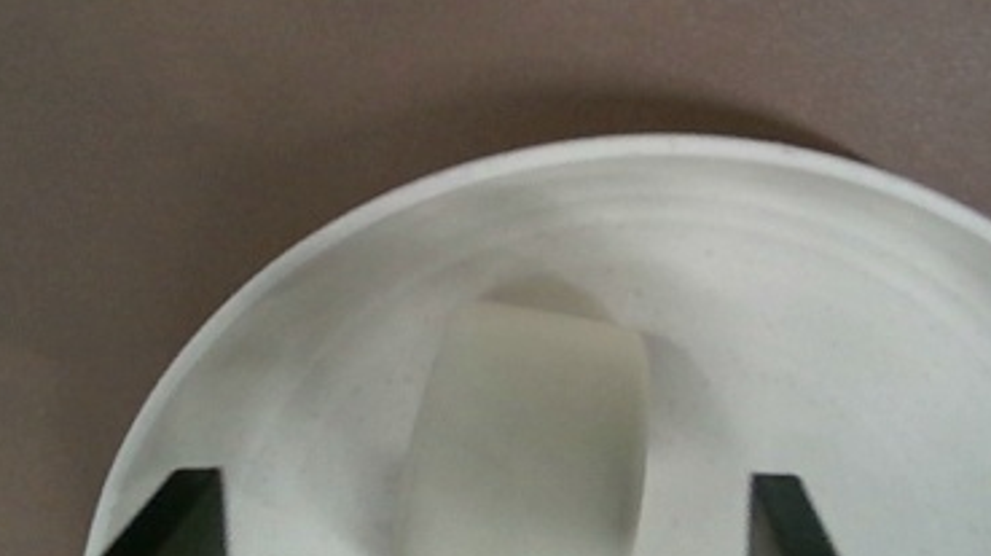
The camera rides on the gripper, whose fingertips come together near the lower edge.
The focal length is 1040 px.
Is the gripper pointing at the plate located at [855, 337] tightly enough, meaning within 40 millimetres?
Nope.

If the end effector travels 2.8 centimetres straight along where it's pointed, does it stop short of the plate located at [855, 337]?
Nope.

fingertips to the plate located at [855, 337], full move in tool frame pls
62 millimetres to the right; 30 millimetres up; 16 millimetres forward.

